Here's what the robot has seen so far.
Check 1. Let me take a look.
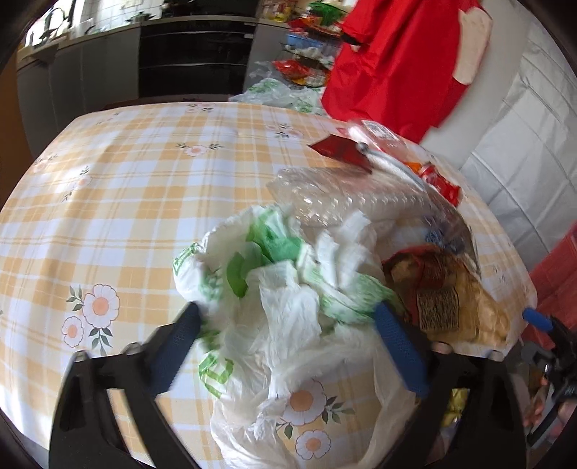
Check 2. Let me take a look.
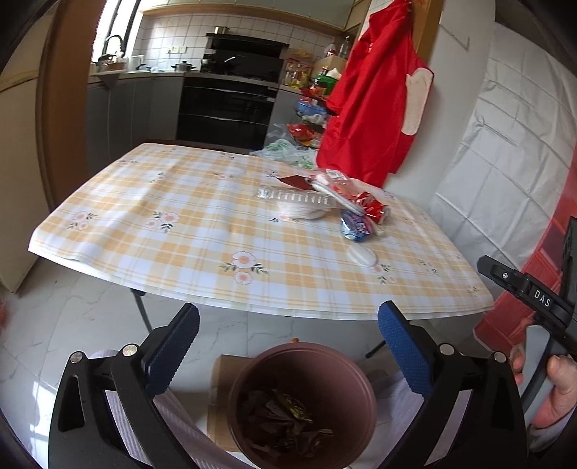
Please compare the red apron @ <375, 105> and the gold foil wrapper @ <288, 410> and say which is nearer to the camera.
the gold foil wrapper
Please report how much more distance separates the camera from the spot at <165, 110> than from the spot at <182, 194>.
around 1.194 metres
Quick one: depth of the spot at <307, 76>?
around 1.842 metres
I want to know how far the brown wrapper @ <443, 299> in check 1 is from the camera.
around 0.140 metres
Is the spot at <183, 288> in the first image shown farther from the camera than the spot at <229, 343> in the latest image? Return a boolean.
false
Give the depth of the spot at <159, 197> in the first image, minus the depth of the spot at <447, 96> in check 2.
-0.372 metres
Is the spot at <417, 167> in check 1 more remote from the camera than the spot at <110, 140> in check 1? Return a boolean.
true
